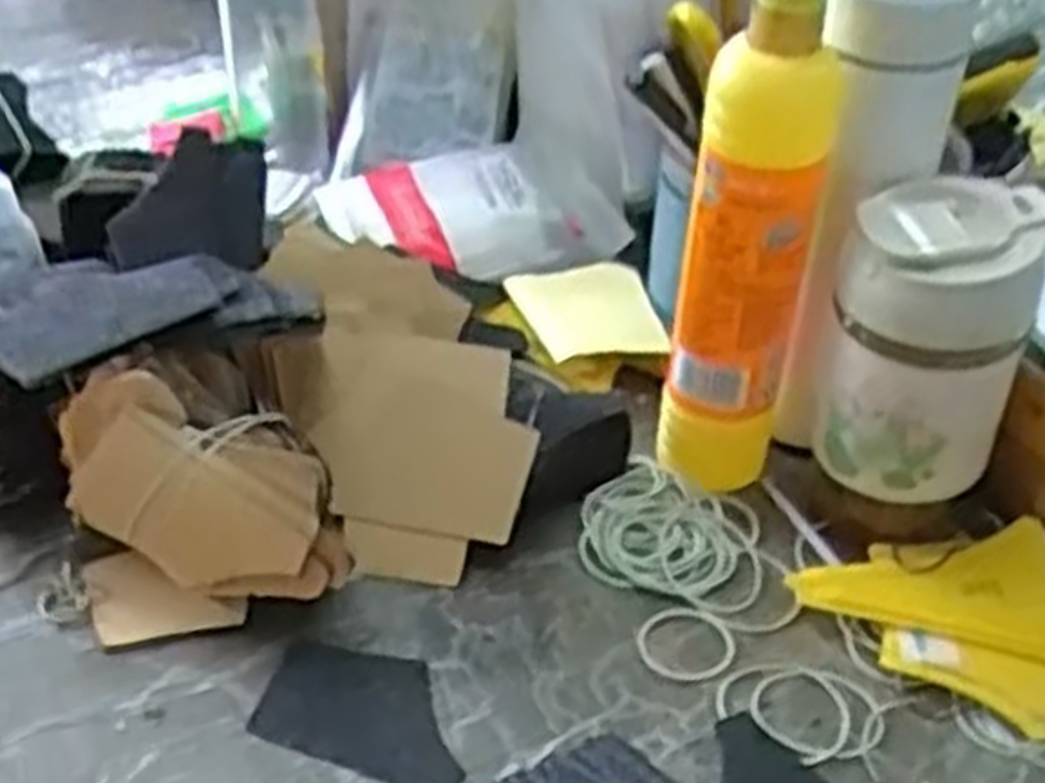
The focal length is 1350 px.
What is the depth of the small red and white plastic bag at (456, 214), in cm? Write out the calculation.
Edges: (342, 241), (603, 194)
True span ≈ 15.9 cm
Apparent span = √((603 - 342)² + (241 - 194)²) = 265 px
Distance = focal length · true span / apparent span = 1350 · 15.9 / 265 = 81.0 cm
